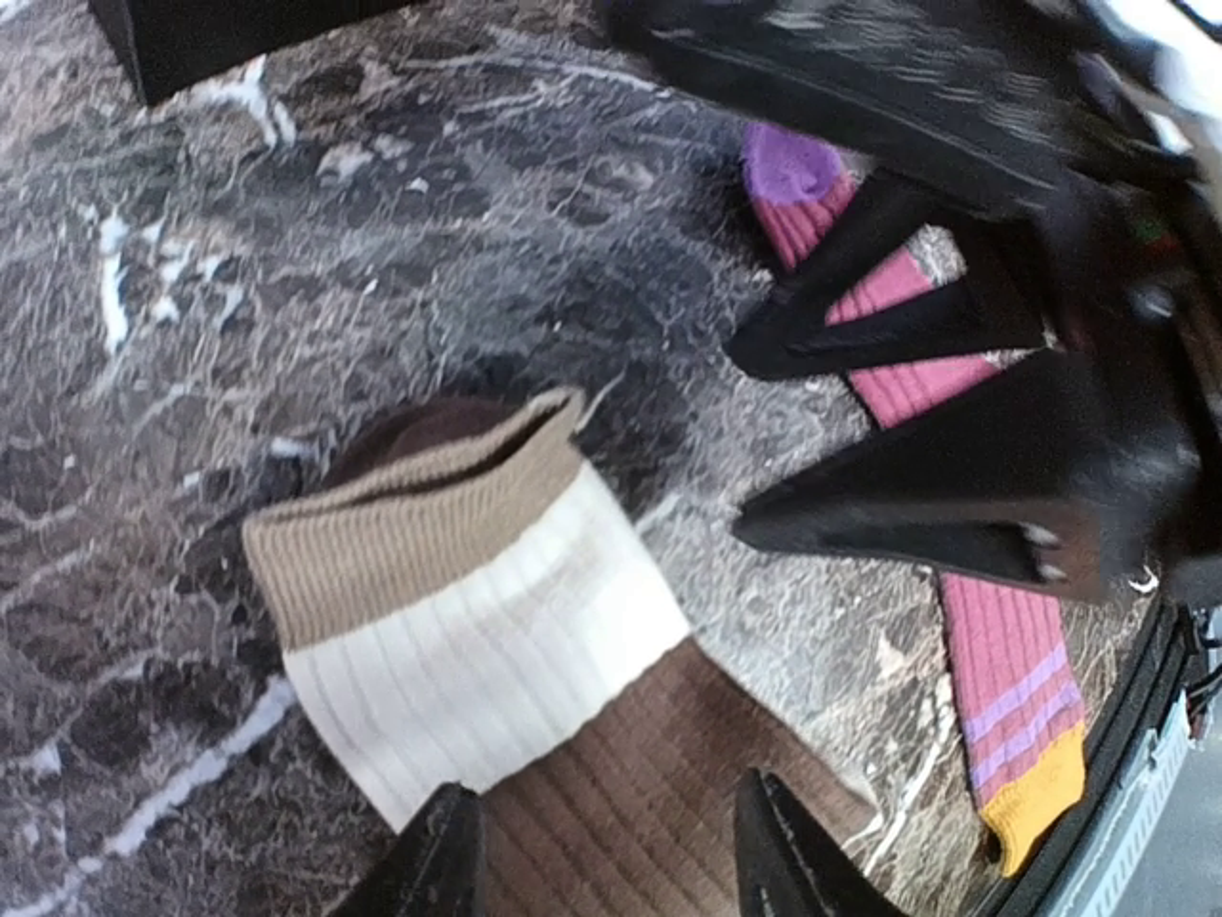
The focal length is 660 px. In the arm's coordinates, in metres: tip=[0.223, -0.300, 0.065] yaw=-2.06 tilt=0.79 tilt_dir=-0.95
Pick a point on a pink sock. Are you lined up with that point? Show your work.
Pink sock: pixel (1016, 688)
Where the gripper would land if it went straight down: (533, 764)
Offset right in the picture ≈ 0.199 m
Offset up in the picture ≈ -0.006 m (as if seen from straight overhead; perspective puts the point's pixel above the landing spot)
Picture right, in the arm's axes = (cos(yaw), sin(yaw)) = (cos(-2.06), sin(-2.06)) = (-0.470, -0.883)
Picture up, in the arm's axes = (-sin(yaw), cos(yaw)) = (0.883, -0.470)
Move = offset right * picture right + offset up * picture up = 0.199 * (-0.470, -0.883) + (-0.006) * (0.883, -0.470) = (-0.099, -0.173) m
Target = tip + move = (0.223, -0.300) + (-0.099, -0.173) = (0.124, -0.473) m
Length of the move = sqrt((-0.099)^2 + (-0.173)^2) = 0.199 m
Lined up (within 0.02 m)? 0.199 >= 0.02, so no
